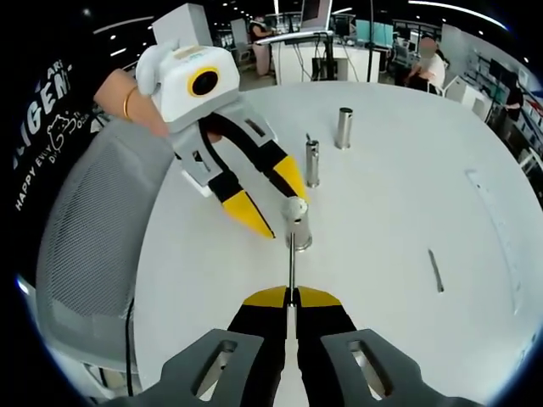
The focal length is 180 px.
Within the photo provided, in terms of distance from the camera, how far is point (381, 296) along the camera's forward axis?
5.48 inches

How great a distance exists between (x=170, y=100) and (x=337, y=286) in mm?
213

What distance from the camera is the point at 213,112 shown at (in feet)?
0.474

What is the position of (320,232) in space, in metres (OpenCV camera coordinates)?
(0.040, 0.028, 0.187)

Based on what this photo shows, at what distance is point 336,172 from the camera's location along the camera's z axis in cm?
23.3

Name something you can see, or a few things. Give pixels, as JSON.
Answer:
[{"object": "cotter pin", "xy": [290, 259]}]

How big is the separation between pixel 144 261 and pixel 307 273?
0.220 m

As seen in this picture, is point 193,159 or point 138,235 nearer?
point 193,159

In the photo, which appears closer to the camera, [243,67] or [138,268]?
[138,268]

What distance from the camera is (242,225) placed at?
20.5 centimetres

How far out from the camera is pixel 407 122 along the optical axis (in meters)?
0.299

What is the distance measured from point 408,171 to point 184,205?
0.337m

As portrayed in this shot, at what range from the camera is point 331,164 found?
0.243 metres

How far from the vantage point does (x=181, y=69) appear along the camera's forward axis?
0.082m

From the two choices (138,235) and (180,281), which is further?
(138,235)

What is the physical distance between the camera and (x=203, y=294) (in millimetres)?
161

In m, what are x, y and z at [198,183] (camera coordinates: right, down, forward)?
(-0.070, -0.019, 0.136)
